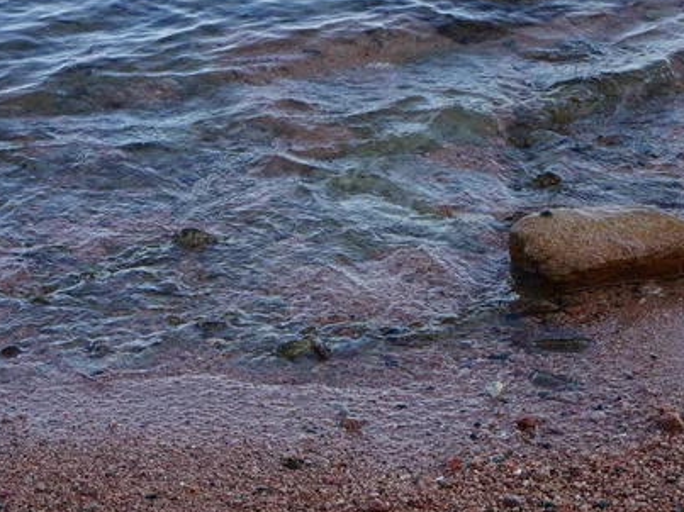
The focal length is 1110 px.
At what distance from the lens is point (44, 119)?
8.24 metres

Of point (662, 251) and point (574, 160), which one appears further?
point (574, 160)

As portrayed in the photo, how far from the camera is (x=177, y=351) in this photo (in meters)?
5.59

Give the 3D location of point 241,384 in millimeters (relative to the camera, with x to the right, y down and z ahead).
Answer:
(-473, 607, 5307)

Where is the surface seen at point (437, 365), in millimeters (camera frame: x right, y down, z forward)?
(464, 534, 5401)

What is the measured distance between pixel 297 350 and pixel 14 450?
1.42m

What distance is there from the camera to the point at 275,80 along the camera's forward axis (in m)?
8.72

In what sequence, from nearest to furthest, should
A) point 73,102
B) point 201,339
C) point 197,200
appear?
point 201,339, point 197,200, point 73,102

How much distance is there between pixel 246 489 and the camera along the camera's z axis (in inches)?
178

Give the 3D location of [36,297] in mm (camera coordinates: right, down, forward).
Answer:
(-1634, 222, 6058)

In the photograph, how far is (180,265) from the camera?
250 inches

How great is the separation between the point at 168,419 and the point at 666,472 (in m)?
2.17

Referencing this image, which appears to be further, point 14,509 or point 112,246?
point 112,246

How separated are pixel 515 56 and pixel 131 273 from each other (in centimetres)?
419

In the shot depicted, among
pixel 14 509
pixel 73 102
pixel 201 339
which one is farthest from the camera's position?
pixel 73 102

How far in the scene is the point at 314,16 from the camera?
9.93 metres

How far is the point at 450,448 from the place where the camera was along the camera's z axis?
4.71 meters

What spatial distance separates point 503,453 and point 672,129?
13.2 feet

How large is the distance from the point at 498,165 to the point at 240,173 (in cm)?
173

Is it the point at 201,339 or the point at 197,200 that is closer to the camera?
the point at 201,339

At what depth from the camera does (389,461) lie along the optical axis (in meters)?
4.66

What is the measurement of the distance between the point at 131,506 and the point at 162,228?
8.51 ft

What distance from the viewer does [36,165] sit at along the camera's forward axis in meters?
7.55
